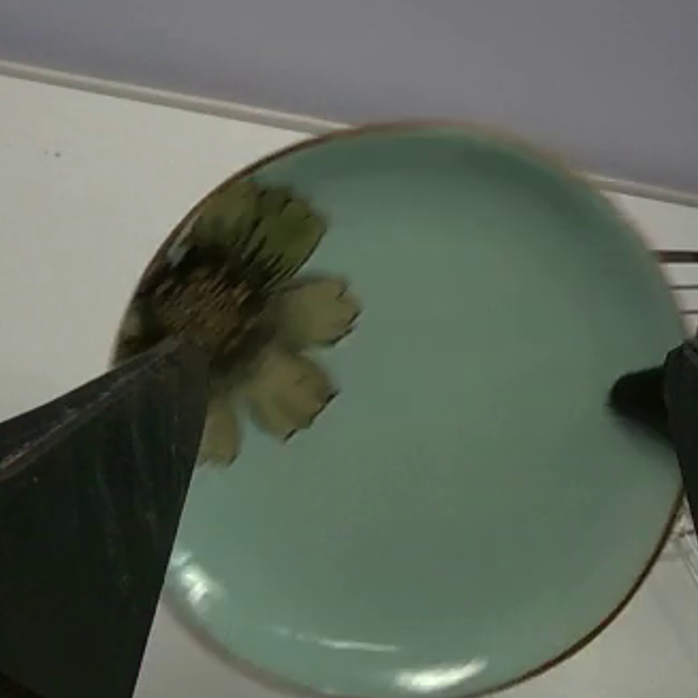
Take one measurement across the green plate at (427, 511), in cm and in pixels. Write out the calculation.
Physical size ≈ 18.6 cm
Edge pixels: (353, 133), (475, 694)
Apparent size = sqrt((475 - 353)^2 + (694 - 133)^2) = 574 px
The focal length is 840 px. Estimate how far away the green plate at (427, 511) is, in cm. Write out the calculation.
Depth = focal length * physical size / apparent size = 840 * 18.6 / 574 = 27.2 cm
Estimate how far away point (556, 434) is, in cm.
28.4
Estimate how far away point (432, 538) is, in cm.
27.5
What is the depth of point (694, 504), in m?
0.13
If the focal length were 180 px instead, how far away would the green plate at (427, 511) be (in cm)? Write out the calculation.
Depth = focal length * physical size / apparent size = 180 * 18.6 / 574 = 5.8 cm
